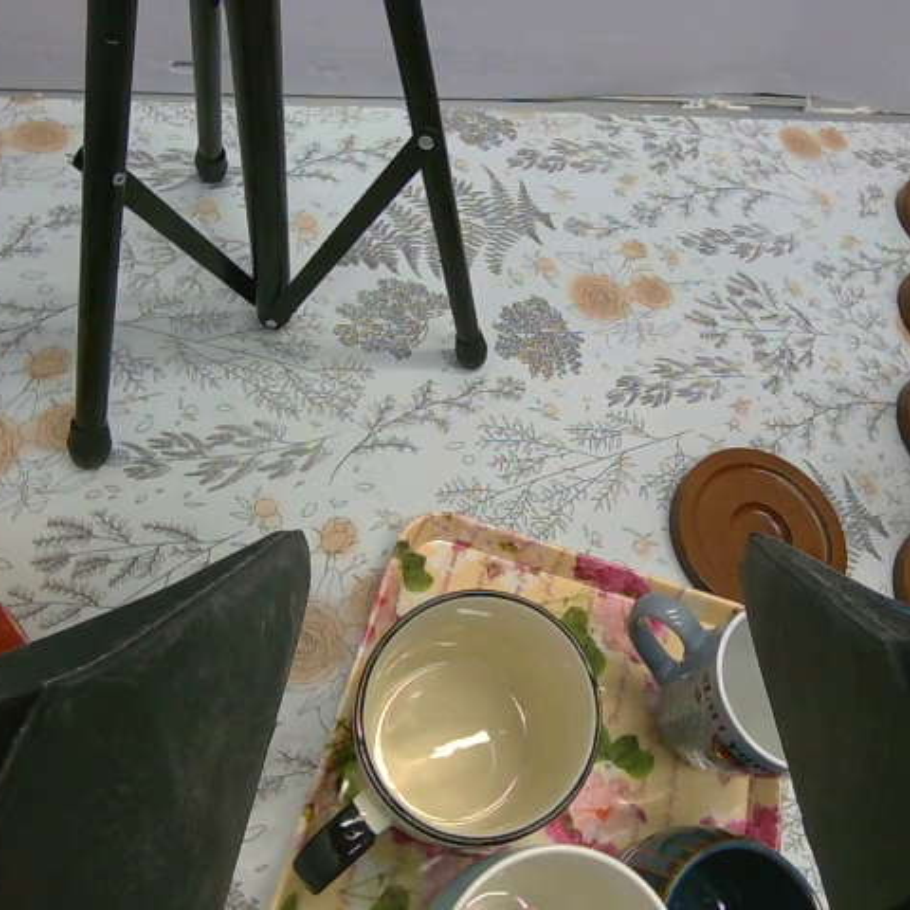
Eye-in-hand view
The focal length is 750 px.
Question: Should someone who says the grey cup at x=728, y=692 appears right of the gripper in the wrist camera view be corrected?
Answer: no

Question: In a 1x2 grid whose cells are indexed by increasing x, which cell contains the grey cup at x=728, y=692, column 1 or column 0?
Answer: column 1

